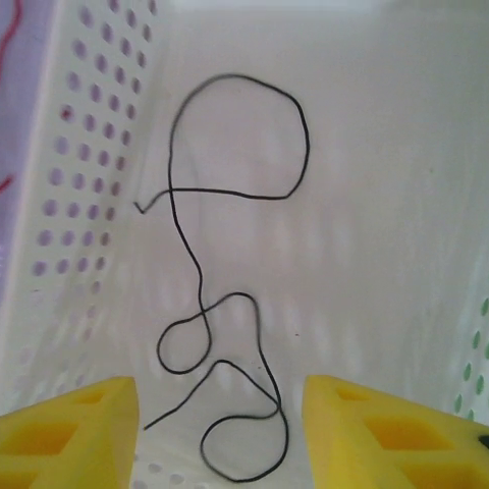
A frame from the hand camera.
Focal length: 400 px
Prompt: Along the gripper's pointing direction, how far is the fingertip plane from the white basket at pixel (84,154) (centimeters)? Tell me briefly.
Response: Roughly 13.5 cm.

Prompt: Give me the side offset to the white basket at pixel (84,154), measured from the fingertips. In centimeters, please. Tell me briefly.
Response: From here, 6.7 cm left.

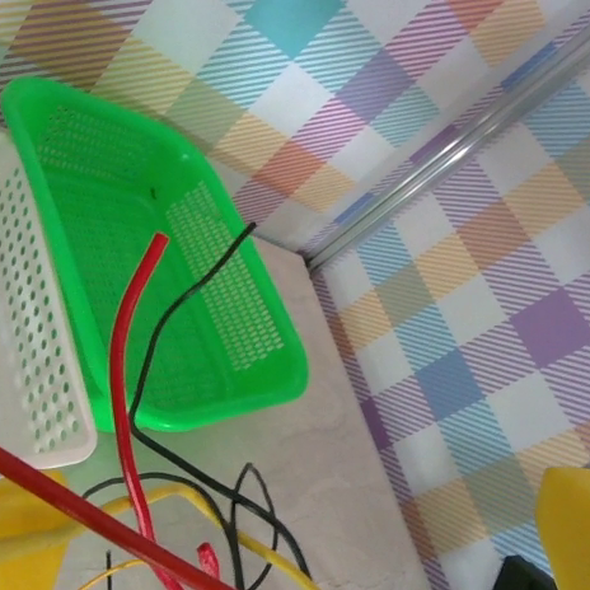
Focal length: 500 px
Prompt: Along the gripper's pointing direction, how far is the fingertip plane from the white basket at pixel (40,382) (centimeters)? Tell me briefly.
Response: Roughly 24.6 cm.

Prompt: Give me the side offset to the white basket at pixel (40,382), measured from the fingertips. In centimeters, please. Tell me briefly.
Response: From here, 19.7 cm left.

